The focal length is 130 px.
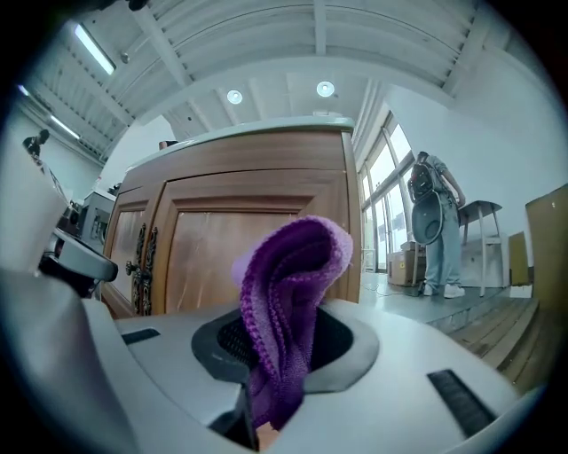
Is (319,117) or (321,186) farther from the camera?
(319,117)

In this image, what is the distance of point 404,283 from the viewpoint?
4.504 feet

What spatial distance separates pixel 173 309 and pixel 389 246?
4.263 m

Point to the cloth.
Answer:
[288, 305]

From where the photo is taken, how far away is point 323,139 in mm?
152

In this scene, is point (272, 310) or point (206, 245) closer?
point (272, 310)

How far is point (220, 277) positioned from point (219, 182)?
0.116 m

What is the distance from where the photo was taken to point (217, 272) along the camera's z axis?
0.132 metres

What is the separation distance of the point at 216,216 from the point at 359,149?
5811 millimetres

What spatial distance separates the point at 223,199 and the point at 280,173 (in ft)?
0.241

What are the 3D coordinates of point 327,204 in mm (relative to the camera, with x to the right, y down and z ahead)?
(40, -24, 128)

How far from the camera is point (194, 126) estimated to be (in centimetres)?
355.6

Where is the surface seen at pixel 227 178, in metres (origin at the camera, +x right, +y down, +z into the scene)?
(-0.075, -0.063, 0.155)

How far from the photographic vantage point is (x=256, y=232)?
13.8cm

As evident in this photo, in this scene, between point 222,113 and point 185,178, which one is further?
point 222,113

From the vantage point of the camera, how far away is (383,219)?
3531 millimetres

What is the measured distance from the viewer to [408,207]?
2.468 m

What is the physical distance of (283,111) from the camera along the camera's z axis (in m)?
3.588
